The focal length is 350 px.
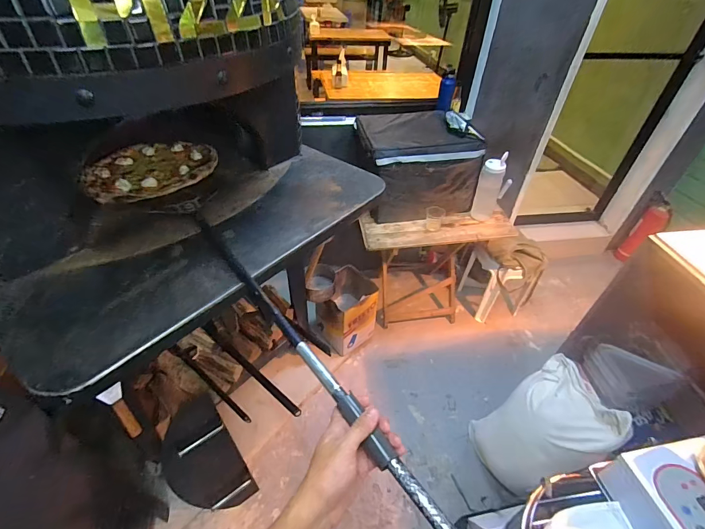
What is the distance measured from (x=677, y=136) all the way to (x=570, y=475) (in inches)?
84.14

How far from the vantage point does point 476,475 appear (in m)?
1.43

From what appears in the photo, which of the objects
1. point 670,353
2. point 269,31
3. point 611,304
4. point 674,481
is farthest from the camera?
point 670,353

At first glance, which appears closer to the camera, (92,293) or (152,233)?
(92,293)

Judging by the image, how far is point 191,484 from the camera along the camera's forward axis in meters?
1.20

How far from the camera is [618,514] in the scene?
79.0cm

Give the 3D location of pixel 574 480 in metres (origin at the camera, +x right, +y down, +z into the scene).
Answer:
(0.552, 0.537, 0.879)

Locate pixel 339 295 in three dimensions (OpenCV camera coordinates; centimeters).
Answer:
(-6.7, 16.1, 186.3)

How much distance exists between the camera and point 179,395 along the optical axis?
1263mm

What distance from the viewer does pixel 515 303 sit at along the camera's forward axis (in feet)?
6.81

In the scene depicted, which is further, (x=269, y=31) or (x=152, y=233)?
(x=152, y=233)

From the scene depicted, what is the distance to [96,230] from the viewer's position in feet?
2.41

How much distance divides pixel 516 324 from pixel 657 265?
1176 mm

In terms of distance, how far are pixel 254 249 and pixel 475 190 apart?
120.6 cm

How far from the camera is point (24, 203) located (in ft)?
1.91

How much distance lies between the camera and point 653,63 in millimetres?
2058

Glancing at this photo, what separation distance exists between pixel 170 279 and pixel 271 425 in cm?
114.4

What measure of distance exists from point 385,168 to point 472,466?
4.209ft

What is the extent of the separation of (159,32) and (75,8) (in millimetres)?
83

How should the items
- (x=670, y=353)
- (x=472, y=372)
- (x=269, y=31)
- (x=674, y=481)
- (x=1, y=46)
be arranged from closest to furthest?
(x=1, y=46)
(x=269, y=31)
(x=674, y=481)
(x=670, y=353)
(x=472, y=372)

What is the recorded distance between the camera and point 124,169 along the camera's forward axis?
36.20 inches

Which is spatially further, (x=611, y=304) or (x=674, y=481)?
(x=611, y=304)

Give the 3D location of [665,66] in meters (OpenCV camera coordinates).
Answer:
(1.759, -1.114, 1.985)
